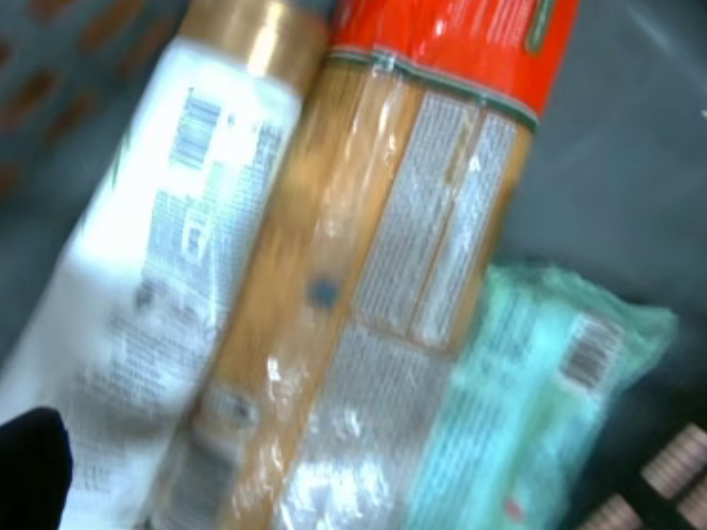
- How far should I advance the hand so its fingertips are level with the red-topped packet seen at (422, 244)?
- About 10.3 cm
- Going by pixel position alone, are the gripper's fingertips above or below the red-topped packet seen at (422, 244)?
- Below
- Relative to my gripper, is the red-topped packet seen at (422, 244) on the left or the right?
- Right
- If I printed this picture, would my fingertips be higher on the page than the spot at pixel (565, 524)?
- Yes
